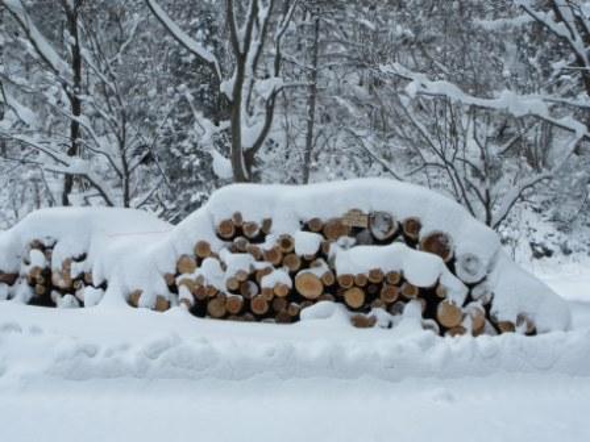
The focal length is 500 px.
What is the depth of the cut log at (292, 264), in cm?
448.4
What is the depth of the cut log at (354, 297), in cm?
432.0
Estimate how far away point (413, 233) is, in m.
4.301
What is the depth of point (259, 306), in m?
4.531
